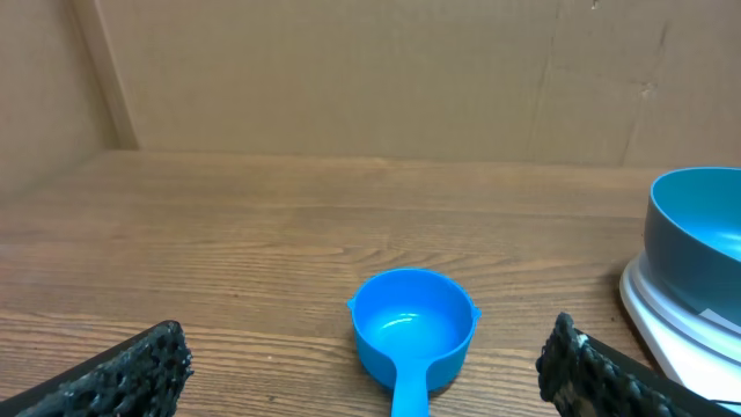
Q1. If I poke the white scale @ (692, 341) on its left side, will it slide toward the centre of the photo?
A1. No

Q2. If the robot grabbed at the view's centre and missed the white scale @ (692, 341), on which side of the white scale @ (692, 341) did that attempt land, left or right?
A2. Left

